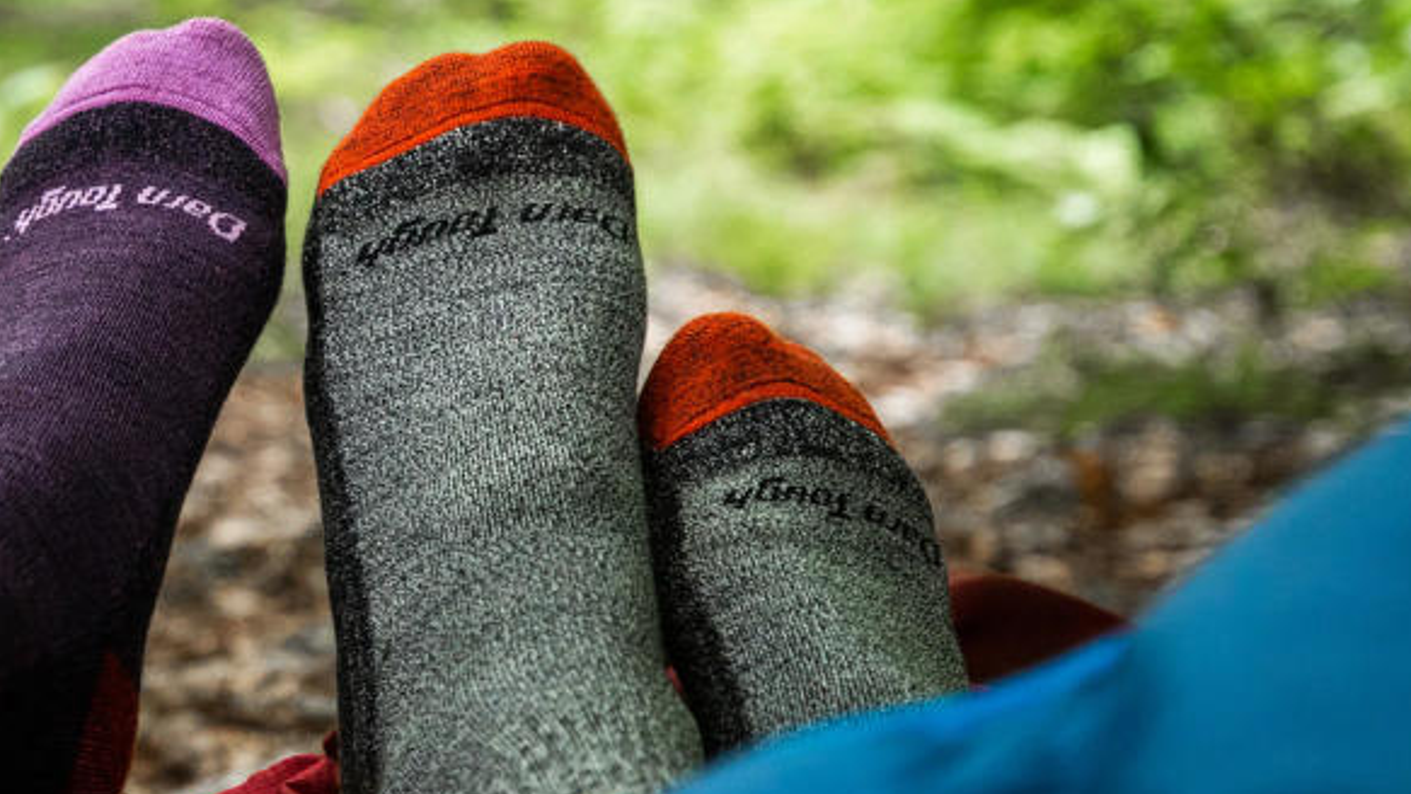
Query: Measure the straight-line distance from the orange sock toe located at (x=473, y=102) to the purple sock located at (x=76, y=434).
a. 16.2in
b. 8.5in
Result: b
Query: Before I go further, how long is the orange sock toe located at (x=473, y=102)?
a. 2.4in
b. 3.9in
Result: b
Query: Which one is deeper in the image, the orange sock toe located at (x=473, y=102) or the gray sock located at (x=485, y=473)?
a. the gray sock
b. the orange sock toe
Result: b
